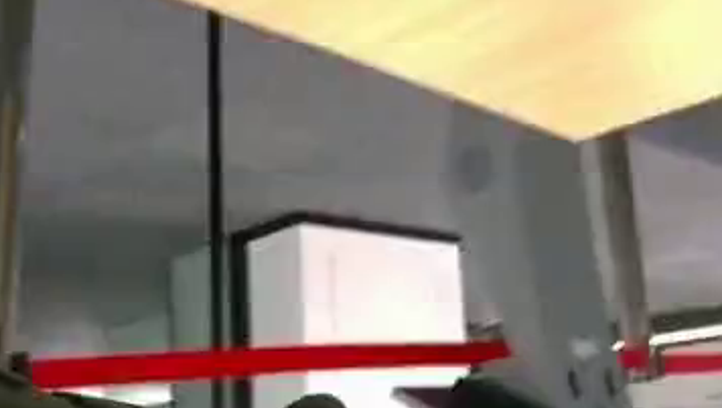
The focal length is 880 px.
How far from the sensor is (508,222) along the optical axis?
5.033 feet

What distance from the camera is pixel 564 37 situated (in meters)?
0.567

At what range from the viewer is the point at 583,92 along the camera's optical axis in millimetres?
658

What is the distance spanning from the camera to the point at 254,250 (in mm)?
3879

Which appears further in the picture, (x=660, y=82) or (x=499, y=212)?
(x=499, y=212)

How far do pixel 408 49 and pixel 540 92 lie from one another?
13.2 cm

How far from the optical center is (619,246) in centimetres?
203.8

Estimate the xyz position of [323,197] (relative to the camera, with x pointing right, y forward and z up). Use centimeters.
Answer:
(-13.9, 357.8, 2.2)

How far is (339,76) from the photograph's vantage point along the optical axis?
8.291 feet

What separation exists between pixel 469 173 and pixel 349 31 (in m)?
1.109

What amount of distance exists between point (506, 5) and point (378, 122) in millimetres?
2351

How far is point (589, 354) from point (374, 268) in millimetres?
2354

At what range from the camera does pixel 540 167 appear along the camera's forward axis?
1555 mm

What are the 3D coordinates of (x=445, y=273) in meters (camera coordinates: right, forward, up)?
(0.399, 4.033, -0.320)

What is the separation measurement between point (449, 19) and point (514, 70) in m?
0.096

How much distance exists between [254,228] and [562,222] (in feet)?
8.267

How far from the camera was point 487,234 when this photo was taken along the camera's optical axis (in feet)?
5.185

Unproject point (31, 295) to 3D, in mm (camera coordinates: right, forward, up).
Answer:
(-1338, 3749, -380)

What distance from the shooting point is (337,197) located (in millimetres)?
3581
